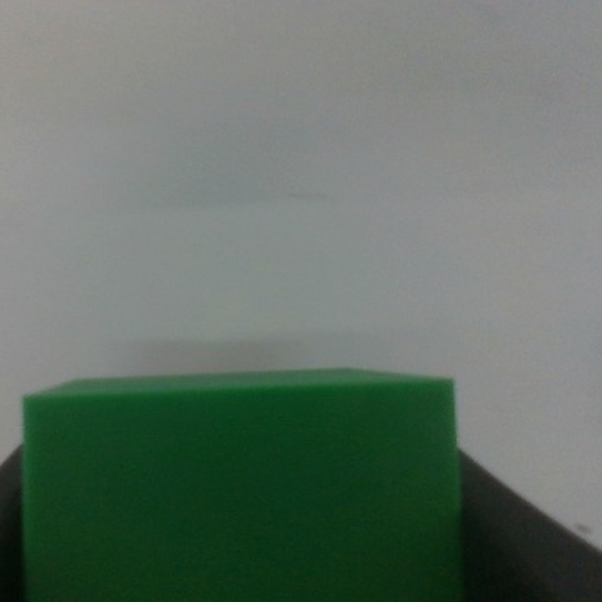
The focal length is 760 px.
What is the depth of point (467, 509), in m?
0.09
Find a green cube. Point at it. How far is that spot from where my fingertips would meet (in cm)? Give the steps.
Where the fingertips would meet: pixel (244, 486), depth: about 11.9 cm
Green cube: pixel (229, 487), depth: about 10.0 cm
Forward = object depth - fingertip depth = 10.0 - 11.9 = -1.9 cm
Right of the fingertips: about -0.2 cm
Down from the fingertips: about -0.4 cm
Distance = sqrt(forward^2 + right^2 + down^2) = sqrt((-1.9)^2 + (-0.2)^2 + (-0.4)^2) = 2.0 cm
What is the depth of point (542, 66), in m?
0.30
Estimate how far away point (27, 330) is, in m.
0.25
